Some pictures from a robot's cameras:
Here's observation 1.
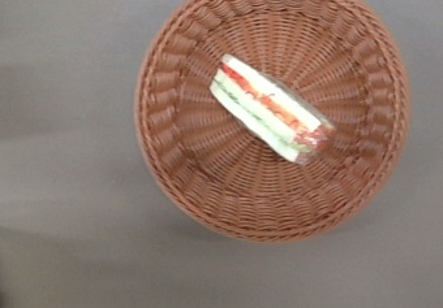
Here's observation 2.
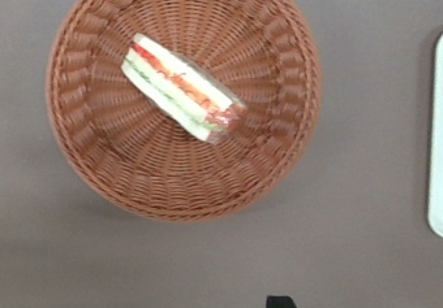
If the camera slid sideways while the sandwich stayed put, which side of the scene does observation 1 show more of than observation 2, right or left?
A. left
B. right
A.
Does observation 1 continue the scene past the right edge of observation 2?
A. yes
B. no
B.
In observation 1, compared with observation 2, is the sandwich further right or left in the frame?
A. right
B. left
A.
